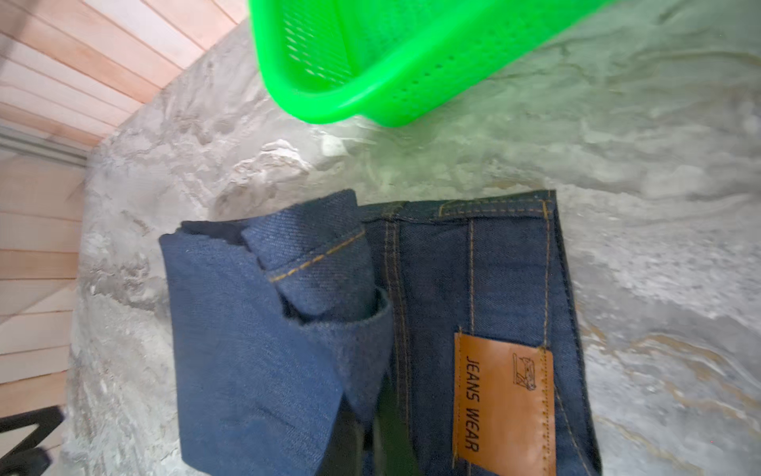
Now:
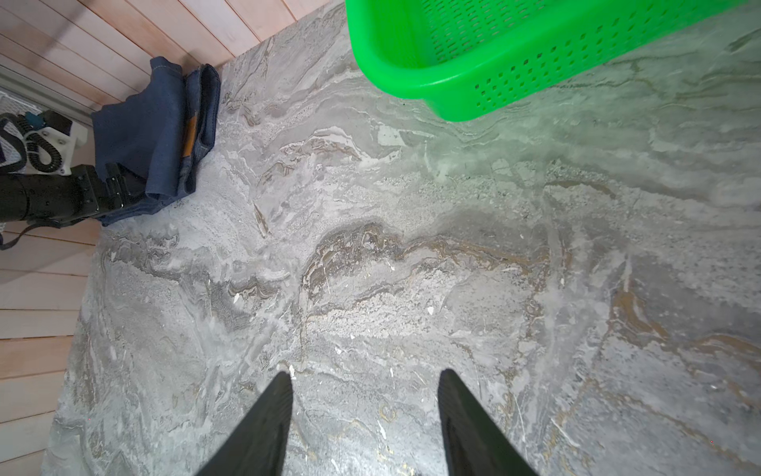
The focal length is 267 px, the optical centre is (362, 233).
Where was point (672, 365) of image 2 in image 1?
[611, 368]
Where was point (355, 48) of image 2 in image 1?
[264, 74]
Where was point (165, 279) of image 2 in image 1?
[142, 309]
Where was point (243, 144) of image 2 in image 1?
[198, 165]
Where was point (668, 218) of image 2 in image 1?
[602, 215]
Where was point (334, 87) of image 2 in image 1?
hidden
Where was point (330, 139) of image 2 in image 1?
[277, 153]
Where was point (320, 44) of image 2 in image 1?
hidden
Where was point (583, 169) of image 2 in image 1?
[518, 168]
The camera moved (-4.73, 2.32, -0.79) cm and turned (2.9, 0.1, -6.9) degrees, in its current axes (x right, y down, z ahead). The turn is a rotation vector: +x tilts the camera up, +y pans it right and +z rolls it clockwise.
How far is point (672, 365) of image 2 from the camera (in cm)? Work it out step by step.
Match in image 1: (611, 368)
Lens distortion: small, but non-square pixels can throw off triangulation
Estimated depth ≈ 14.9 cm
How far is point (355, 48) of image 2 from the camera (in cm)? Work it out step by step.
Match in image 1: (264, 74)
Lens distortion: small, but non-square pixels can throw off triangulation
Estimated depth ≈ 18.0 cm
